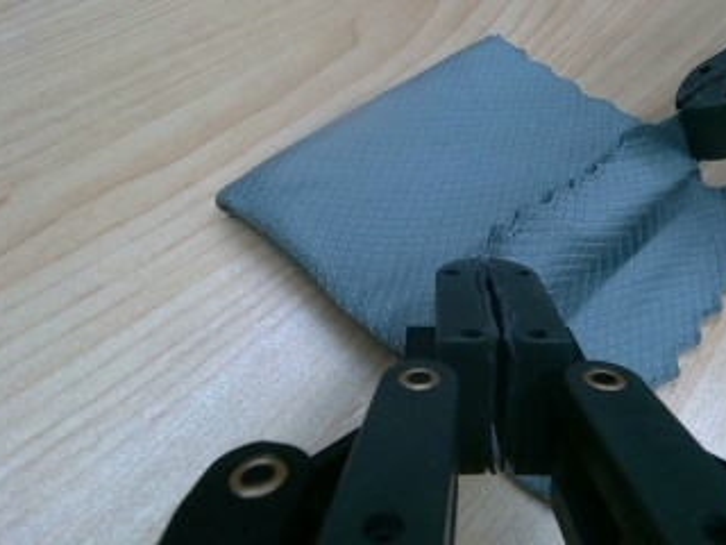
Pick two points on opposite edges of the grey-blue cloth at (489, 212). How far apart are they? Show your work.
Physical span ≈ 12.8 cm
Endpoints: (316, 132), (709, 313)
Span in the image = √((709 - 316)² + (313 - 132)²) = 433 px
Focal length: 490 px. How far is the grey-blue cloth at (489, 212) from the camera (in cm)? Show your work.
Depth = focal length × physical span / span in the image = 490 × 12.8 / 433 = 14.5 cm
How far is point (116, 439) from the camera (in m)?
0.11
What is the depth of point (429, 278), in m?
0.12
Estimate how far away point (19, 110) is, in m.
0.15
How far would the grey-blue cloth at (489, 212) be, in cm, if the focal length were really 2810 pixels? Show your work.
Depth = focal length × physical span / span in the image = 2810 × 12.8 / 433 = 83.1 cm
